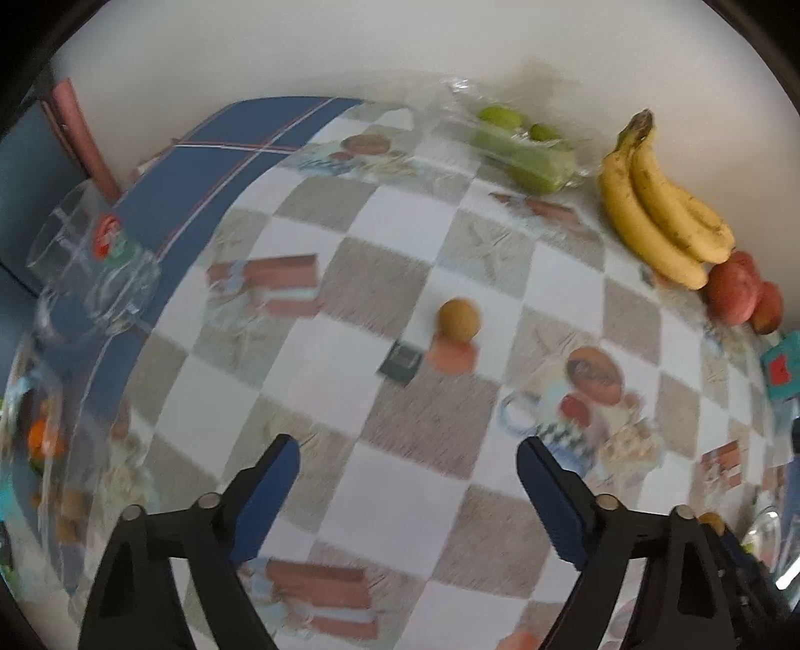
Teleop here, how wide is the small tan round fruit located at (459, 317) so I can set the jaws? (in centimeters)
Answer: 2.4 cm
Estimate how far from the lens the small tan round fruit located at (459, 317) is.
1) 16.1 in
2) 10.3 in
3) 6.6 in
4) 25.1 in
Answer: 3)
